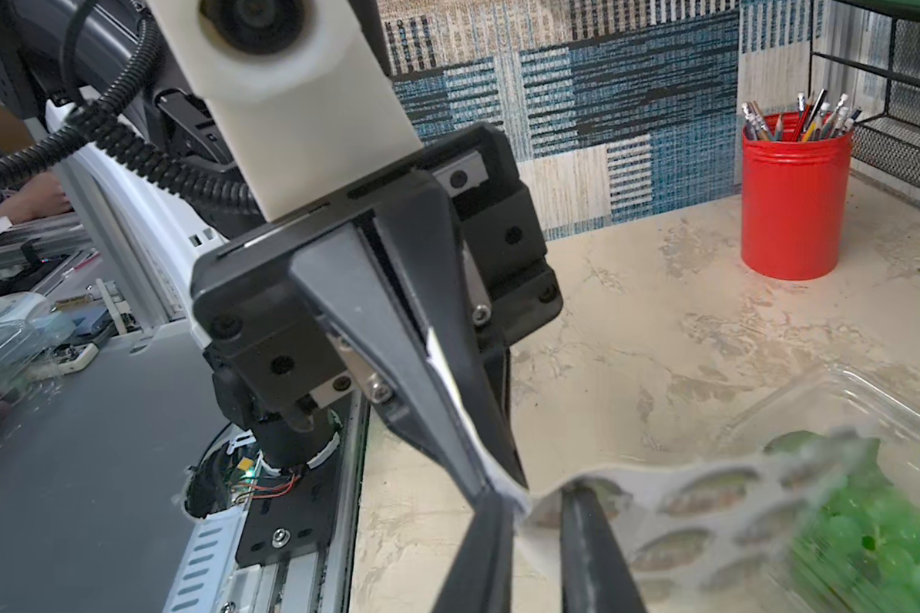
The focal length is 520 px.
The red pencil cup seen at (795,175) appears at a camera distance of 54 centimetres.
